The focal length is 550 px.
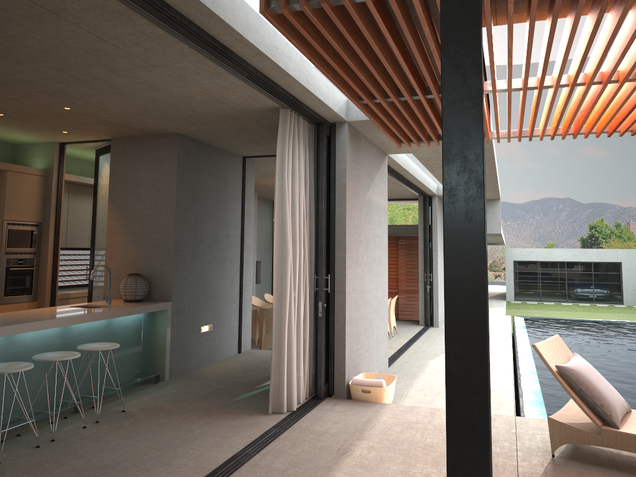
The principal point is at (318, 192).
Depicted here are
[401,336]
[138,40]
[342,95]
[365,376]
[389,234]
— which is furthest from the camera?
[389,234]

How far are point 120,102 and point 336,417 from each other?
12.0 feet

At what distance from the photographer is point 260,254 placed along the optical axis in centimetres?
1517

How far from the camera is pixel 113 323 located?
582 centimetres

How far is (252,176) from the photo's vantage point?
8.72 meters

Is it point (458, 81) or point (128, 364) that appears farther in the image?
point (128, 364)

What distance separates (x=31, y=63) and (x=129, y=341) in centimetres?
319

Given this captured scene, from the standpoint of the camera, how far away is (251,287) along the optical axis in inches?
338

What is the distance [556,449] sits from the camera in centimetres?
416

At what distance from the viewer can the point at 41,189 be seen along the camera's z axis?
7.31 meters

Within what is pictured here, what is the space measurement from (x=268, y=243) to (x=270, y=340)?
21.4 ft

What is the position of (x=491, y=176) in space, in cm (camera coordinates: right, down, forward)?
(328, -30, 1037)

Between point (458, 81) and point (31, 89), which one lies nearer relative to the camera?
point (458, 81)

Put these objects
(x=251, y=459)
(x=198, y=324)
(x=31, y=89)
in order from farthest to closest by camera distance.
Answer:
(x=198, y=324) > (x=31, y=89) > (x=251, y=459)

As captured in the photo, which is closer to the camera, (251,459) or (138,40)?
(138,40)

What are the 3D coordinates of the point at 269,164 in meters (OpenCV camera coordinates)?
(-0.82, -0.46, 9.21)

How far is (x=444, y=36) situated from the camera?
1733 millimetres

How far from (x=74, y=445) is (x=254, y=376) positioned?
8.80 ft

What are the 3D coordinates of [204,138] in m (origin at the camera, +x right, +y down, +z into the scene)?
(-1.46, -0.70, 7.06)

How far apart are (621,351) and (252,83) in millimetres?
9470

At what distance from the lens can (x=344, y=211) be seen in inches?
235

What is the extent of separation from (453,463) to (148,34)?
10.4 feet

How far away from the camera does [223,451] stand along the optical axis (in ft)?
13.7
